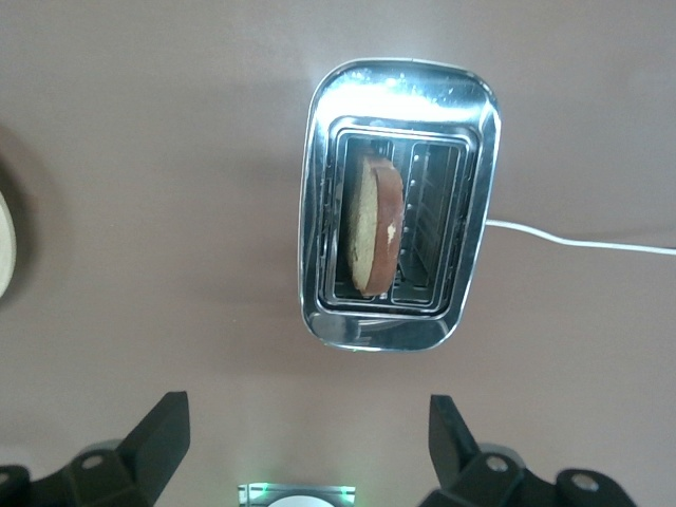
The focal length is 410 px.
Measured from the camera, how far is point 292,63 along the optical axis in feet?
1.528

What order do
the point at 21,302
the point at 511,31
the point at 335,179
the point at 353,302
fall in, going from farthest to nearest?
the point at 21,302 > the point at 511,31 > the point at 353,302 > the point at 335,179

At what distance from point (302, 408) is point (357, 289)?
1.101 feet

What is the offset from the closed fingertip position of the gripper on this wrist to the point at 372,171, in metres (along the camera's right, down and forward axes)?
(0.034, -0.121, 0.137)

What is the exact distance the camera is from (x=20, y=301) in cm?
56.5

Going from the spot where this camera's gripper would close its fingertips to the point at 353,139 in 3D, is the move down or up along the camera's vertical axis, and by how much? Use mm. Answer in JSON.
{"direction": "up", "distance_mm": 152}

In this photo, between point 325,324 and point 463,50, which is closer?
point 325,324

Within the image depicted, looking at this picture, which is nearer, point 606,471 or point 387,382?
point 387,382

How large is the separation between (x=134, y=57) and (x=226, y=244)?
24.0 centimetres

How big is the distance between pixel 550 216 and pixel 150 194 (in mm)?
513

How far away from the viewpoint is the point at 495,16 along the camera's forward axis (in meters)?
0.449

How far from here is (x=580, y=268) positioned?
1.807 ft

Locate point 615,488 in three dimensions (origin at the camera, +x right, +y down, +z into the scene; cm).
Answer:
(6.5, 5.5, 9.6)

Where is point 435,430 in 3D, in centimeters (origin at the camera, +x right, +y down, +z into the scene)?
(3.3, 6.2, 14.3)

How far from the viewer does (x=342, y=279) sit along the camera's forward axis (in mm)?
371

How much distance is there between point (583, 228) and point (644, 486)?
49.1 cm

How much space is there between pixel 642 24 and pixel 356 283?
441 millimetres

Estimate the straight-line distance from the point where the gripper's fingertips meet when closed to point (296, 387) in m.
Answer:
0.475

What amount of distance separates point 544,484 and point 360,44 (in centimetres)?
46.3

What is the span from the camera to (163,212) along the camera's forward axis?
1.717ft

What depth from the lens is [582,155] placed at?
0.500 metres

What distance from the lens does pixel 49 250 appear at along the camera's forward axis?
540 millimetres

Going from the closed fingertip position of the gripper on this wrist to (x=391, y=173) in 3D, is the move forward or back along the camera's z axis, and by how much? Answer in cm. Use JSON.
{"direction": "forward", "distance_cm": 12.9}

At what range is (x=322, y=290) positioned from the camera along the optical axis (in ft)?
1.198

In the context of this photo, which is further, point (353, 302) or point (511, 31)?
point (511, 31)

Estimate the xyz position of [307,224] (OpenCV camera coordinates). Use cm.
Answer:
(-2.8, -2.6, 34.4)

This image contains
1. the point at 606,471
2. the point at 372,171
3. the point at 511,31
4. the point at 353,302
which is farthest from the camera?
the point at 606,471
